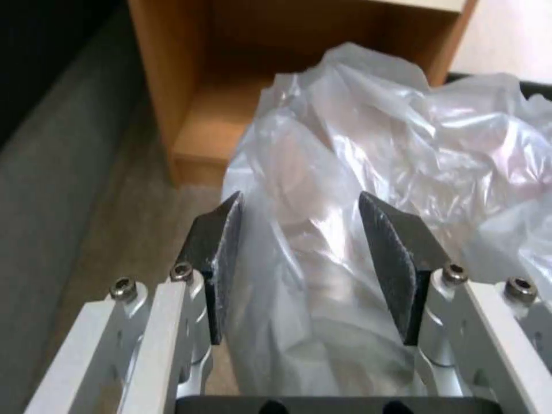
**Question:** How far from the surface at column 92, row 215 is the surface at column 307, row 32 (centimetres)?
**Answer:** 49.9cm

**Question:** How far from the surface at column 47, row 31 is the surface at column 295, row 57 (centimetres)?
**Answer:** 43.1cm

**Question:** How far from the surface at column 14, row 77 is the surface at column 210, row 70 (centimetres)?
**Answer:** 33.9cm

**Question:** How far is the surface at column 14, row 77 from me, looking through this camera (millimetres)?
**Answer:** 274mm

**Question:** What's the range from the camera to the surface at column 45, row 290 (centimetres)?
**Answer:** 35.7cm

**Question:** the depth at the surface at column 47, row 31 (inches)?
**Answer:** 12.2in

